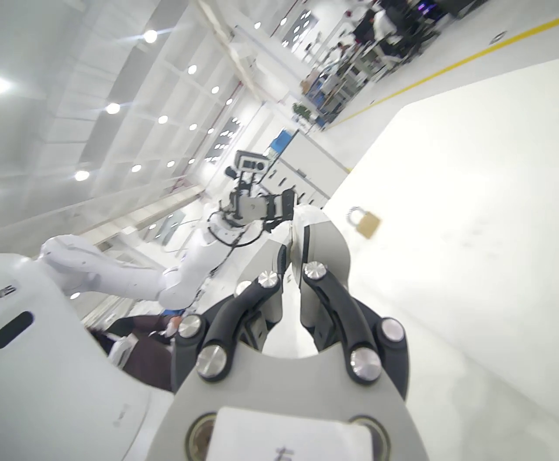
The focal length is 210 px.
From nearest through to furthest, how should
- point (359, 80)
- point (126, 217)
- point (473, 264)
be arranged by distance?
point (473, 264) → point (126, 217) → point (359, 80)

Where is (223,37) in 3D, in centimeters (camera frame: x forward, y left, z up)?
(382.5, 120.5, 353.8)

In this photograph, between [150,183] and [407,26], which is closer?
[407,26]

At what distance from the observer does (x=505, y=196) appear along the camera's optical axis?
0.21 meters

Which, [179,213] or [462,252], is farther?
[179,213]

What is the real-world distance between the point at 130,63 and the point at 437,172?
4177 millimetres

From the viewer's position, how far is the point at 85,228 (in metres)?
3.99

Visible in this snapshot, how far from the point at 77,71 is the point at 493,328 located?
12.619 ft

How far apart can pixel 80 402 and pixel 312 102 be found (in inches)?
246.87

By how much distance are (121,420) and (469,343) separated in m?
0.59

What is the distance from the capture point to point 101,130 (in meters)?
3.08

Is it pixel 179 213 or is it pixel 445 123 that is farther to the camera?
pixel 179 213

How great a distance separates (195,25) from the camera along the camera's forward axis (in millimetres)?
3394

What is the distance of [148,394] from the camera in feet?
1.48

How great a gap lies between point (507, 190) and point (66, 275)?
826 mm

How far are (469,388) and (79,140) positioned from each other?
4372mm

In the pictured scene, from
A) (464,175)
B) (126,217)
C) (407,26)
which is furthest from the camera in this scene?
(126,217)

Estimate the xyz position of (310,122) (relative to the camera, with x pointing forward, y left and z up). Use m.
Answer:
(5.984, -0.749, 2.842)

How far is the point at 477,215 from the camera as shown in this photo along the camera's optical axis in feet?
0.76

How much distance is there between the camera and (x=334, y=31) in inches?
206.24

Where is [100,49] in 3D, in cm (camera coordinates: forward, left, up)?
(224.8, 227.5, 210.0)

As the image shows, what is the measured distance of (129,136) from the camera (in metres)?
3.72

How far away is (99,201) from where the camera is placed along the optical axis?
155.31 inches
